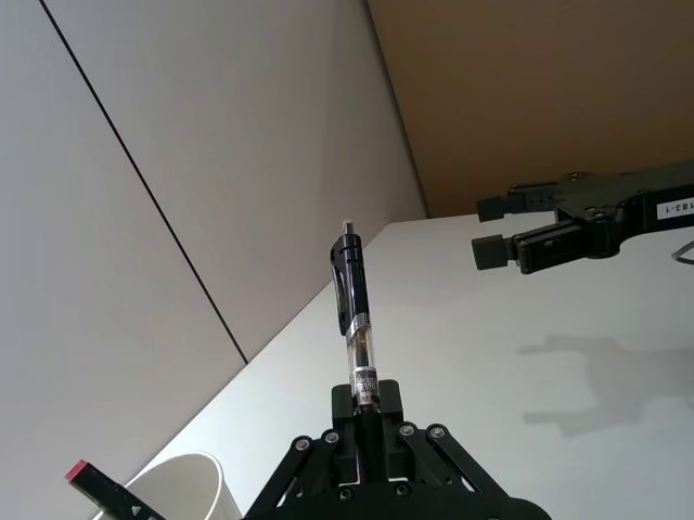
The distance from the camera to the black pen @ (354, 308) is 18.2 cm.
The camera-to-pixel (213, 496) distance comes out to 29.0 cm.
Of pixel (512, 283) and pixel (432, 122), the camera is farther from pixel (432, 122).
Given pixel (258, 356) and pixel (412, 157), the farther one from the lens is pixel (412, 157).
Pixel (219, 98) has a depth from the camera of 55.7 cm.
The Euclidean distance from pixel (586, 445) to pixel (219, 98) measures 54.6 cm.
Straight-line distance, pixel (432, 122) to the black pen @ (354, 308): 71.1 cm.
